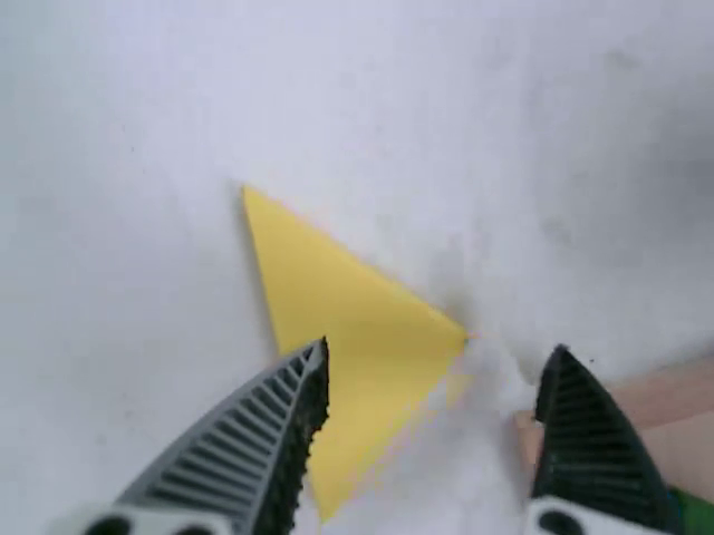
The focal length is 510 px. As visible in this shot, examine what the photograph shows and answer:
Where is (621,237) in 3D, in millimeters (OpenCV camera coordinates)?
(72, -6, 132)

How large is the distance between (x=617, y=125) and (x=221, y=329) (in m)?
0.115

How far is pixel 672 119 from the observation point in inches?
4.75

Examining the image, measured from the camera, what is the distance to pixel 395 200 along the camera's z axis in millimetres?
131

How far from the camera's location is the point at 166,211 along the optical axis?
0.445 ft

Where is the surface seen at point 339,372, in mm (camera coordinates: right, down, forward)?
(-2, 32, 146)

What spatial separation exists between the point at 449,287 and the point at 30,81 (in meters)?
0.116

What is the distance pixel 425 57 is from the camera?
0.120 metres

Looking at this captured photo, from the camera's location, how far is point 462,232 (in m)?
0.133

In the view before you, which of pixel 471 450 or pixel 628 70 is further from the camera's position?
pixel 471 450

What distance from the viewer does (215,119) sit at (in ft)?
0.419

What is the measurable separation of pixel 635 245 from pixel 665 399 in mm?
43

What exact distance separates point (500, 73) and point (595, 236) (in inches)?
1.93

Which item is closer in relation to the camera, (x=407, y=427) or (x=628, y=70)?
(x=628, y=70)

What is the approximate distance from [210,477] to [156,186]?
0.255ft

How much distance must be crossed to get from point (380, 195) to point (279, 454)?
2.68 inches

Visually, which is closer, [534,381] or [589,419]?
[589,419]

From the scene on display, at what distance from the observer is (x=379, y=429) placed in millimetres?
152

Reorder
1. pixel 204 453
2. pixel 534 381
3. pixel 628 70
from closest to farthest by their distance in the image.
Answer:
1. pixel 204 453
2. pixel 628 70
3. pixel 534 381

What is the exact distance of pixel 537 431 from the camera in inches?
5.41

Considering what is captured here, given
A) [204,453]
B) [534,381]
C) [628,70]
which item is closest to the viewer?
[204,453]

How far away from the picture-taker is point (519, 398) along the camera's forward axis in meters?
0.147

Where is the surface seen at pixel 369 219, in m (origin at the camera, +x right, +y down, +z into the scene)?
(0.006, -0.011, 0.133)
